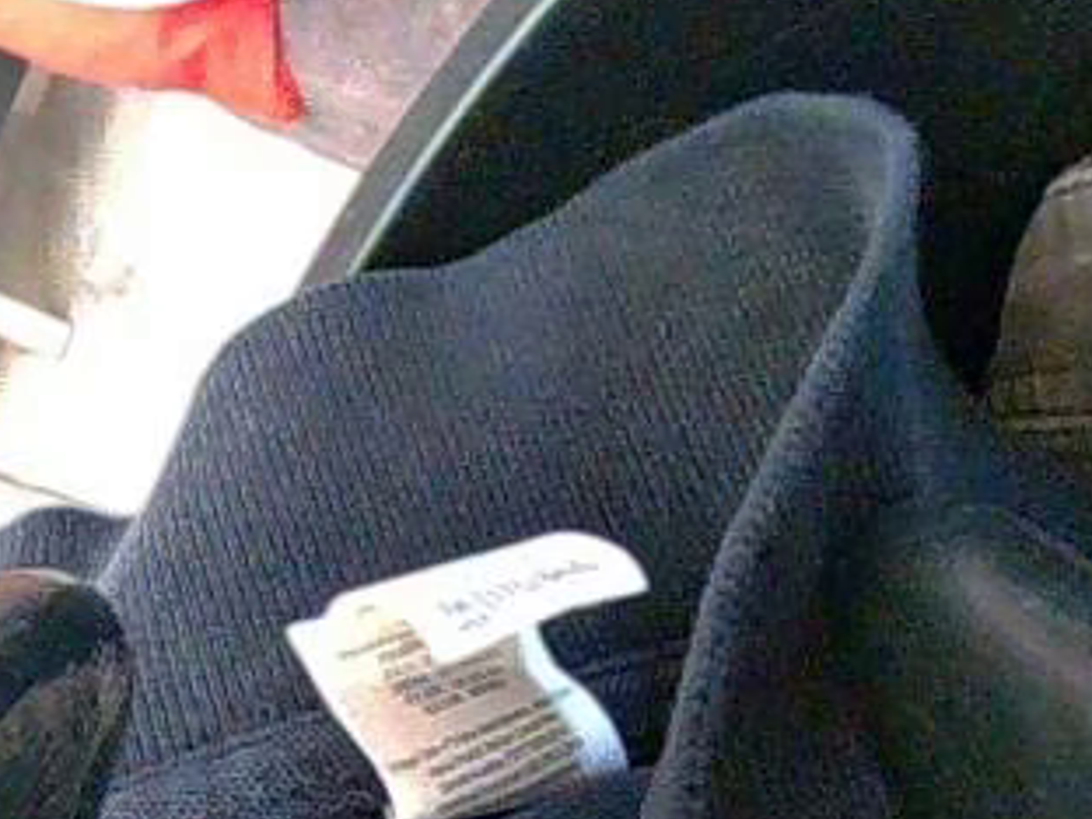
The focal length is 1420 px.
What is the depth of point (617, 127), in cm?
19.5
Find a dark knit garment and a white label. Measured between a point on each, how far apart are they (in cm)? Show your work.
Dark knit garment: at (502, 428), depth ≈ 15.7 cm
White label: at (463, 677), depth ≈ 13.9 cm
Offset in the image plane ≈ 2.6 cm
Depth offset = 15.7 − 13.9 = 1.8 cm
Straight-line distance = √(offset in the image plane² + depth offset²) = √(2.6² + 1.8²) = 3.2 cm
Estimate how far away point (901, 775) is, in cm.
9.5
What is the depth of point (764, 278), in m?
0.144
